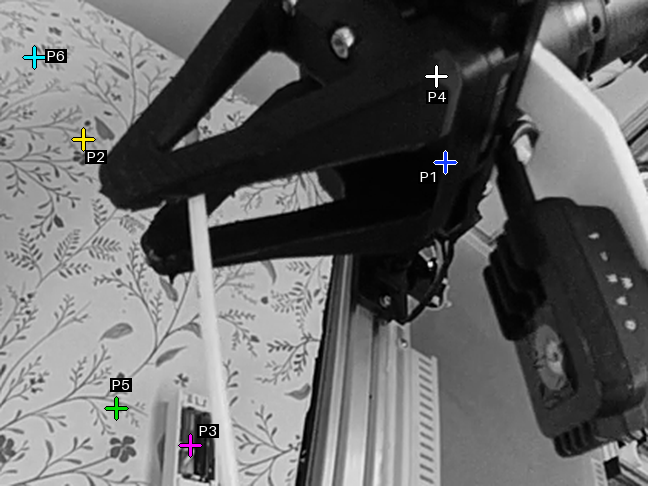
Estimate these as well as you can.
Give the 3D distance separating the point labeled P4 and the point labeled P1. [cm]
It comes to 3.2 centimetres.

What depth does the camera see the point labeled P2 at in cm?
I'd say 42.4 centimetres.

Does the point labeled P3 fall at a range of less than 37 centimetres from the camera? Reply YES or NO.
YES

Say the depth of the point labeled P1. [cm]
Looks like 13.1 centimetres.

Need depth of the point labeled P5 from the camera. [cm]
It's roughly 29.7 centimetres from the lens.

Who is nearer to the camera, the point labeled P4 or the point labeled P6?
The point labeled P4, it seems.

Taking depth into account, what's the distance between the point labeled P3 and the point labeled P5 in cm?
Best guess: 5.3 centimetres.

